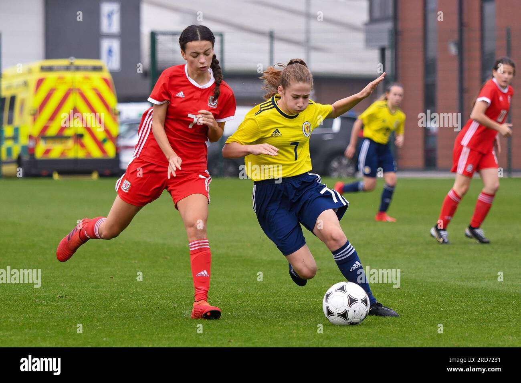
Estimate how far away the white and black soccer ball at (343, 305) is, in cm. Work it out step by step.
Endpoints: (322, 303), (369, 303)
True size ≈ 28.9 cm
Size in the image = 369 − 322 = 47 px
Focal length ≈ 860 px
Distance from the camera = focal length × true size ÷ size in the image = 860 × 28.9 ÷ 47 = 528.8 cm
